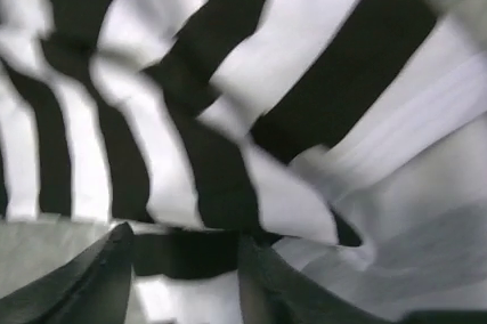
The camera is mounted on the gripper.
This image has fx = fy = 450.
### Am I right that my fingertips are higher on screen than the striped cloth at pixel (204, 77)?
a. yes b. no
b. no

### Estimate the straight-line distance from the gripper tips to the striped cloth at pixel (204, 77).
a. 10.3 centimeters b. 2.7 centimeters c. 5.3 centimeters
c. 5.3 centimeters

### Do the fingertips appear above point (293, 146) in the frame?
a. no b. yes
a. no

